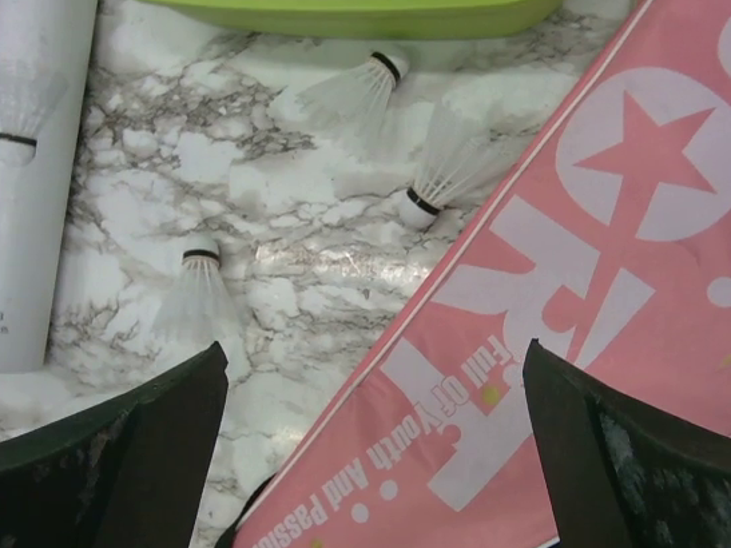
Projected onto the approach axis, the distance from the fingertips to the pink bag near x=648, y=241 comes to 126 mm.
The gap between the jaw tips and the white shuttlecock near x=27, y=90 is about 423 mm.
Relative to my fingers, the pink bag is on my right.
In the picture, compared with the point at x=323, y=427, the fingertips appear higher.
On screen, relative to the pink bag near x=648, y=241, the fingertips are lower.
